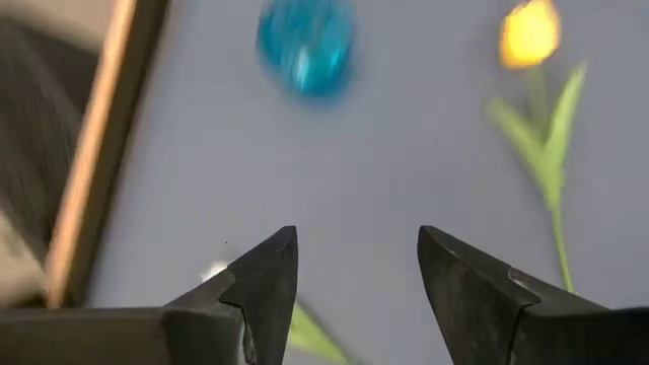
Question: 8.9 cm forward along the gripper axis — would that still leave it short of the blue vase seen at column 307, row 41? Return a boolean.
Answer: true

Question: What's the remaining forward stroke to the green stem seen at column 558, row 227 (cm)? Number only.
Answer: 16.2

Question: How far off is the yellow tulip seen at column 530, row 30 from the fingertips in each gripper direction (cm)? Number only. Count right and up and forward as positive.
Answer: [15.1, 8.3, 18.9]

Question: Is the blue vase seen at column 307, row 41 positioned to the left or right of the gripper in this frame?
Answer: left

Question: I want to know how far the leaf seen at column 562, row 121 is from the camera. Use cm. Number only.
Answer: 28.1

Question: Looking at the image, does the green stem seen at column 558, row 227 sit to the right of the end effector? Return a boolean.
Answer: true

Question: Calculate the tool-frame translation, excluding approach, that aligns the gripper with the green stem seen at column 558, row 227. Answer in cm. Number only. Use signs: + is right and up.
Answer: [19.3, -7.8]

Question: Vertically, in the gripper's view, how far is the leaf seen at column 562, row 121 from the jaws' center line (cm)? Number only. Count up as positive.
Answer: 1.2

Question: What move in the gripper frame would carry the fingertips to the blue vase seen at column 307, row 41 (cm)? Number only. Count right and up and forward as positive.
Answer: [-2.5, 7.3, 15.5]

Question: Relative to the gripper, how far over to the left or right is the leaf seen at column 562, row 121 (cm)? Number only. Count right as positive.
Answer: 19.2

